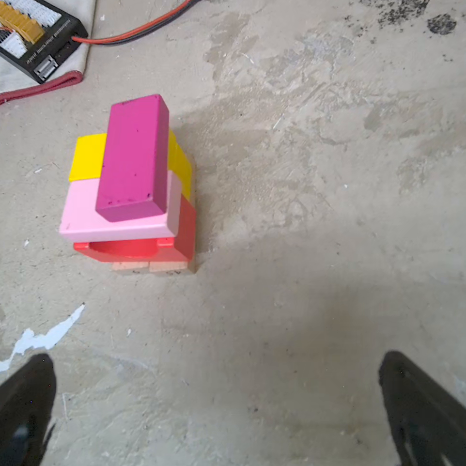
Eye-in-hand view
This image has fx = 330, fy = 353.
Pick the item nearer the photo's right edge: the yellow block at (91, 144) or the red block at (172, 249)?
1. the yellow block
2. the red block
2
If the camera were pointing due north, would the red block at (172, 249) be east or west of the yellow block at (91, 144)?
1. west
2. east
2
